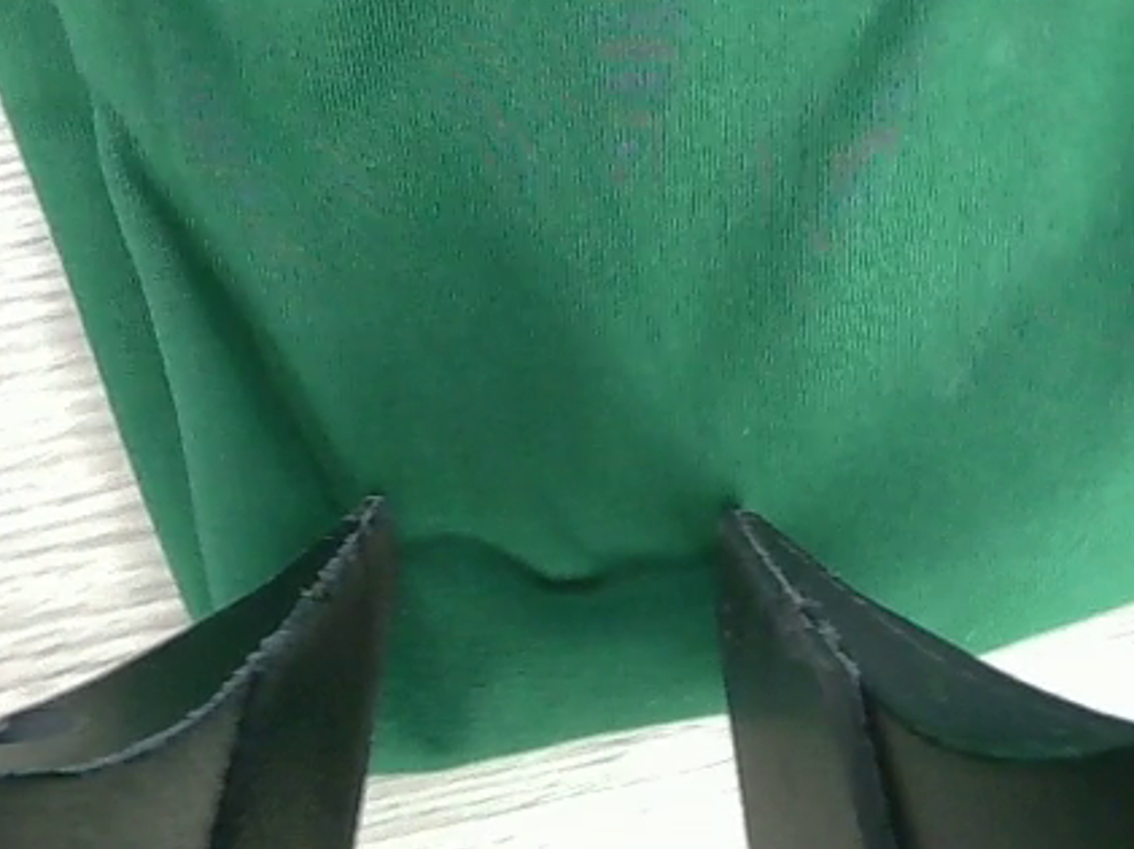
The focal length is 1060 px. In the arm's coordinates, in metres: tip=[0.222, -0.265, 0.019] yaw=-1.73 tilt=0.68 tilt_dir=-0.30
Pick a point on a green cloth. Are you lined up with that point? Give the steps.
Green cloth: at (909, 157)
Going straight down, the gripper lands at: (557, 528)
Error right in the image ≈ 0.048 m
Error up in the image ≈ 0.052 m
Image right, in the arm's axes = (cos(yaw), sin(yaw)) = (cos(-1.73), sin(-1.73)) = (-0.159, -0.987)
Image up, in the arm's axes = (-sin(yaw), cos(yaw)) = (0.987, -0.159)
Move = error right · image right + error up · image up = 0.048 · (-0.159, -0.987) + 0.052 · (0.987, -0.159) = (0.044, -0.056) m
Goal = tip + move = (0.222, -0.265) + (0.044, -0.056) = (0.266, -0.321) m
Length of the move = √(0.044² + (-0.056)²) = 0.071 m
Lined up (within 0.02 m)? 0.071 ≥ 0.02, so no
